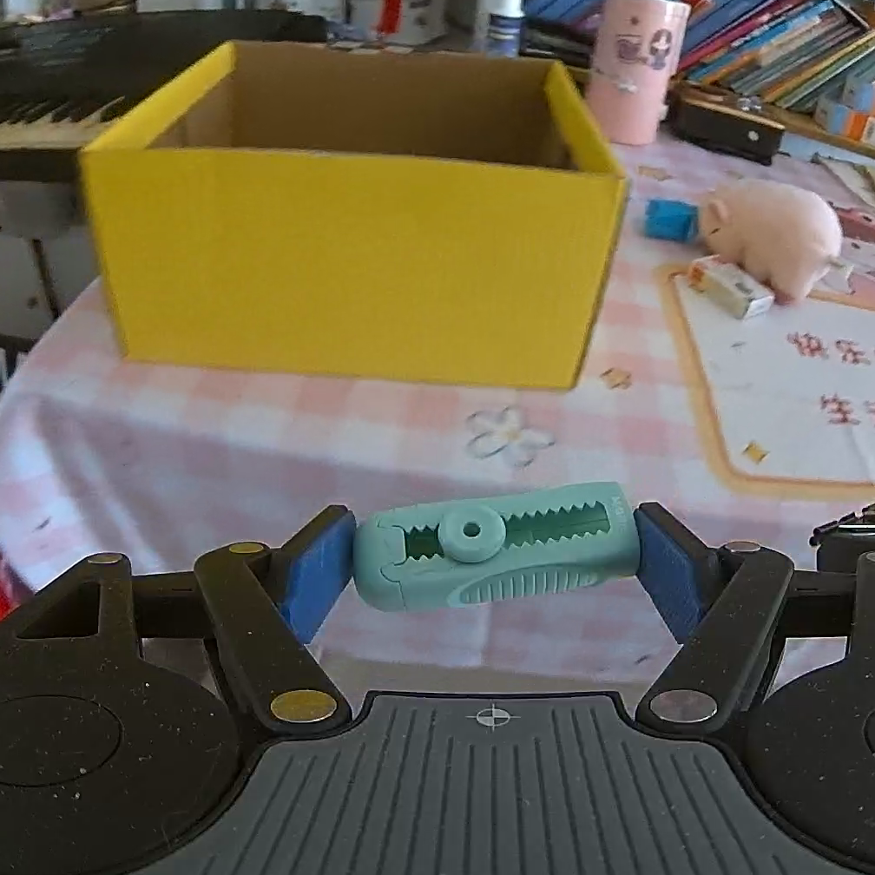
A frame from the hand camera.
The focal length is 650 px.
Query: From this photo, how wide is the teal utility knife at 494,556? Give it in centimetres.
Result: 2.2 centimetres
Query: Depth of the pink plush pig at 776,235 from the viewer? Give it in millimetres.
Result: 413 millimetres
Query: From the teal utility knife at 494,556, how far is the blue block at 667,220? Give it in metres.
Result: 0.392 metres
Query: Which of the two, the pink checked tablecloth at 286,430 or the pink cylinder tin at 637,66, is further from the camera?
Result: The pink cylinder tin
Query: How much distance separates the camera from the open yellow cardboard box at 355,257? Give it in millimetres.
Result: 268 millimetres
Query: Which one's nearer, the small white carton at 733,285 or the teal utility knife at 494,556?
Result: The teal utility knife
